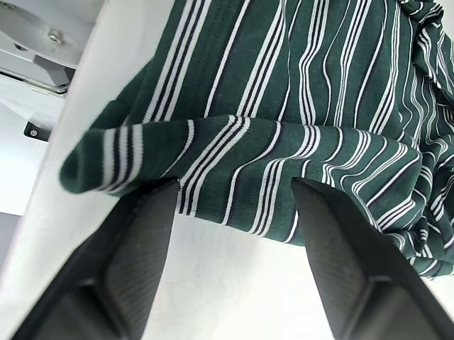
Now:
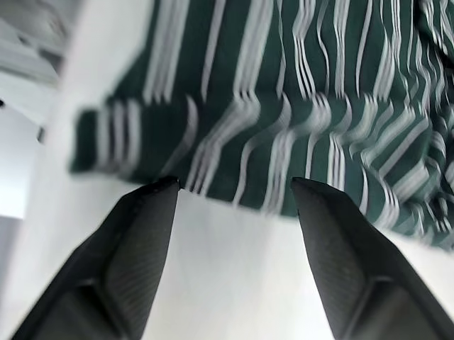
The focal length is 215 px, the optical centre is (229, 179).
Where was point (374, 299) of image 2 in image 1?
on the gripper
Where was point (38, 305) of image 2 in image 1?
on the gripper
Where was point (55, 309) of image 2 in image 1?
on the gripper
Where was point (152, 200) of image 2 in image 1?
on the gripper
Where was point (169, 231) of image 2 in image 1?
on the gripper
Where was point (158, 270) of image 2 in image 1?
on the gripper
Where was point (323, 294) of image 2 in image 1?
on the gripper
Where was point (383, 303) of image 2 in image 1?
on the gripper
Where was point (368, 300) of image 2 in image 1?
on the gripper
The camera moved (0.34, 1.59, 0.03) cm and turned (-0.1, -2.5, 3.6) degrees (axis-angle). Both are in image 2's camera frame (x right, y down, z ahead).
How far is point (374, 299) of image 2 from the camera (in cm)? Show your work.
Same point in image 1: it moves with the camera, so can't triangulate
Depth by eye: about 5.2 cm
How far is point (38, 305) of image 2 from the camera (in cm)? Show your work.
Same point in image 1: it moves with the camera, so can't triangulate
Depth by eye: about 4.8 cm
